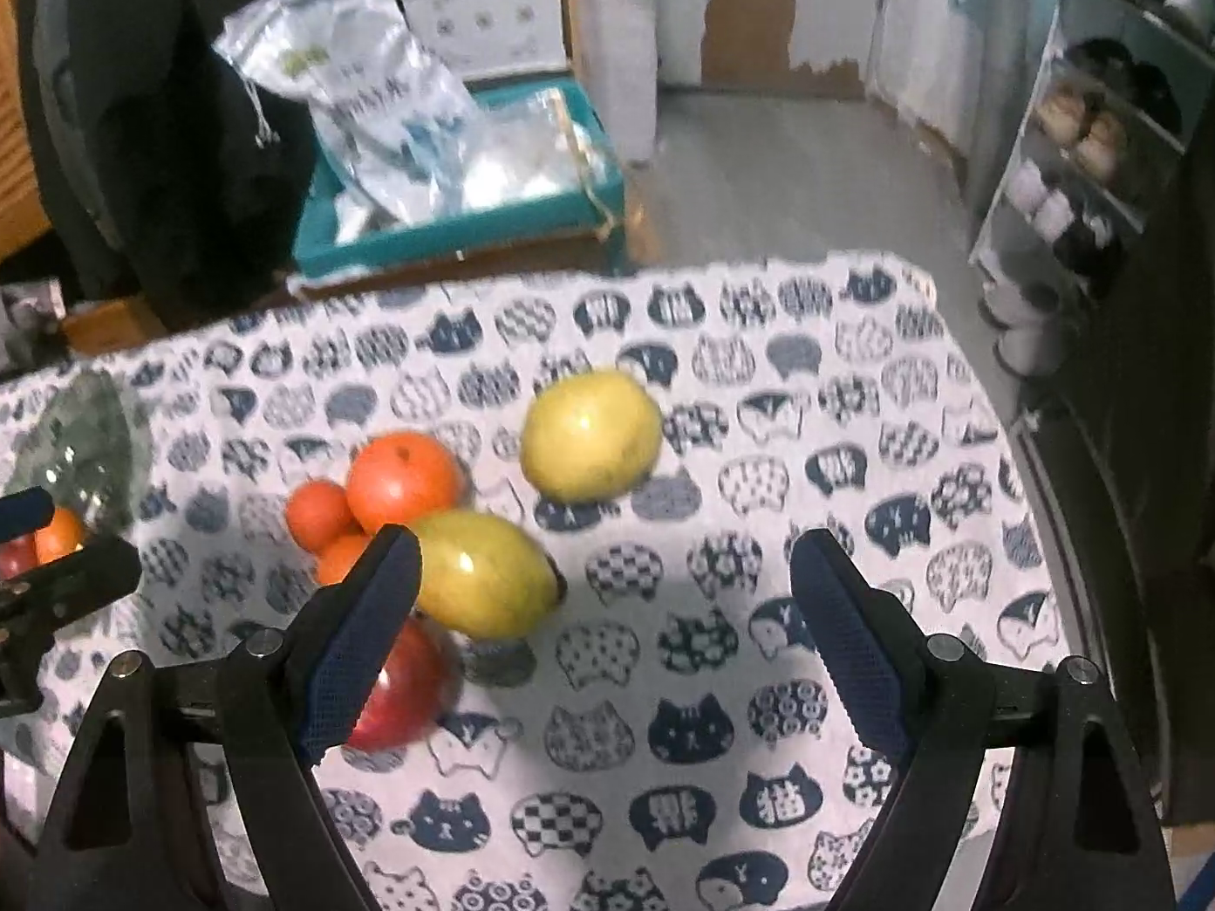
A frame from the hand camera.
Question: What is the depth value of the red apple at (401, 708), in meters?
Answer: 0.19 m.

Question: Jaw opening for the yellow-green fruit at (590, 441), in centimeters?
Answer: 7 cm.

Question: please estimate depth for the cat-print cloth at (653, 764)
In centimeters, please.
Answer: 21 cm.

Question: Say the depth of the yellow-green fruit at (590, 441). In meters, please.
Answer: 0.27 m.

